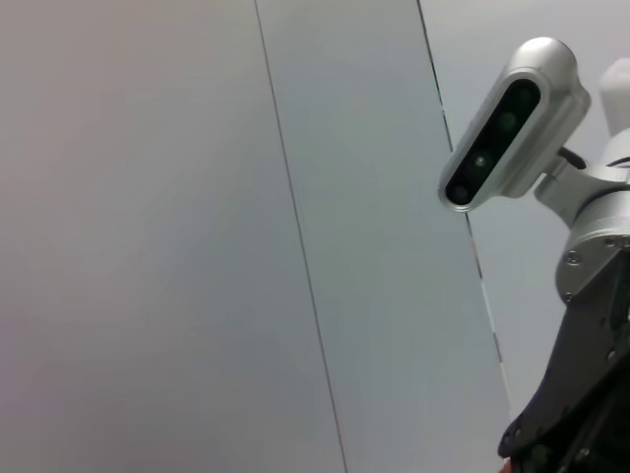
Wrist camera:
farther one between the spot at pixel (184,390) and the spot at pixel (290,374)	The spot at pixel (290,374).
sensor-to-spot at pixel (198,299) distance	52.0 cm.
the spot at pixel (392,61) depth from viewpoint	84.4 cm.
depth difference (the spot at pixel (461,48) farther than the spot at pixel (356,239))	18.4 cm.
depth to the spot at pixel (198,412)	49.6 cm.
estimated 3D distance, the spot at pixel (356,239) to the spot at pixel (392,61)	29.3 cm.
